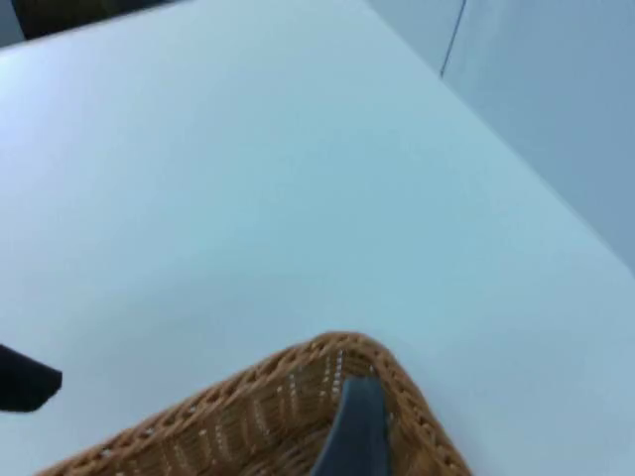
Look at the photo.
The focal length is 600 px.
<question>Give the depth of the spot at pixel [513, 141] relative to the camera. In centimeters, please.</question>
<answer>Roughly 56.1 centimeters</answer>
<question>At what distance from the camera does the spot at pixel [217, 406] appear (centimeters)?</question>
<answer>Roughly 34.3 centimeters</answer>
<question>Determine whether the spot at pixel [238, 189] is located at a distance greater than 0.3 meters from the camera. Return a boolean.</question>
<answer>True</answer>
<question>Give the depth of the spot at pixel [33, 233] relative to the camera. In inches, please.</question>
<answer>Roughly 18.3 inches</answer>
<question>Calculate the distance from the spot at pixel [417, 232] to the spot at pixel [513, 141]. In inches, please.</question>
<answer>Roughly 5.6 inches</answer>
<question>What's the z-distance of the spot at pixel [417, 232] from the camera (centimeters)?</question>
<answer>Roughly 50.3 centimeters</answer>
